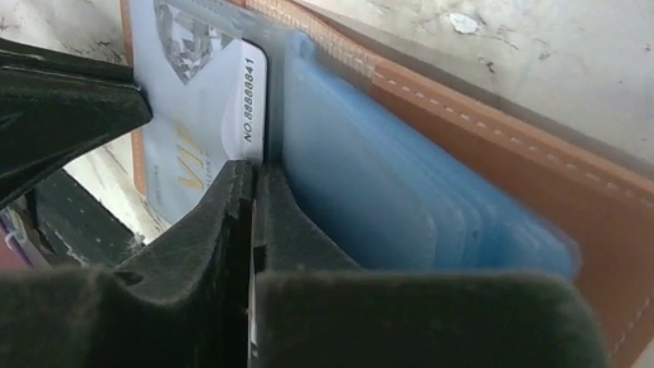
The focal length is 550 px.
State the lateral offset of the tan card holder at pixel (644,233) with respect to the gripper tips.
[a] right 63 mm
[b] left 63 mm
a

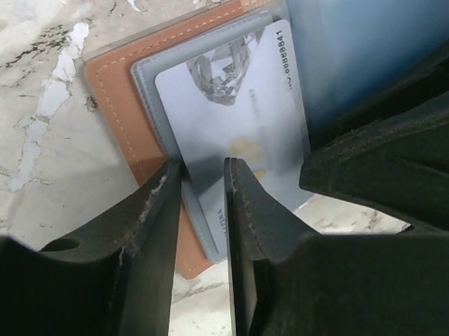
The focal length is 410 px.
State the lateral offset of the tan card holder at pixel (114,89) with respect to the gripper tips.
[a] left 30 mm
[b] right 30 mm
a

